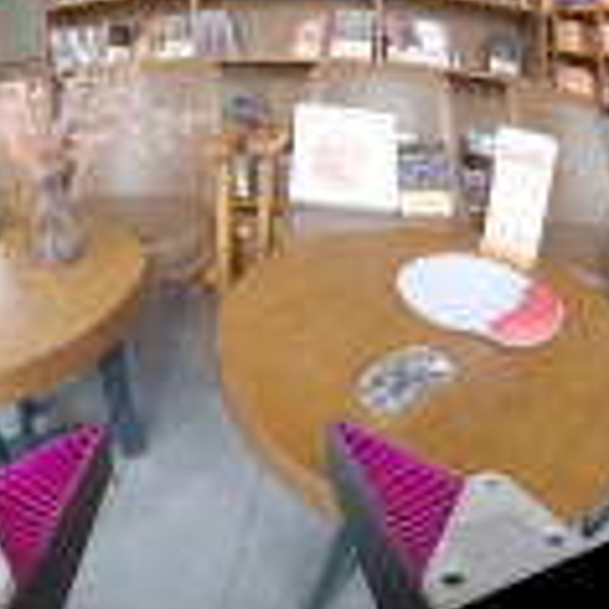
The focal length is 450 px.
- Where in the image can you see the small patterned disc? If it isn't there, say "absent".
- (x=405, y=379)
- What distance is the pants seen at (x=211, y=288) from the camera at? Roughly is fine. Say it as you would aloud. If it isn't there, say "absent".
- absent
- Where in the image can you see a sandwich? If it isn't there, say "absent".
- absent
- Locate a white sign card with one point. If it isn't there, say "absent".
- (x=513, y=188)
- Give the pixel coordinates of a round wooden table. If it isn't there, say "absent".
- (x=369, y=405)
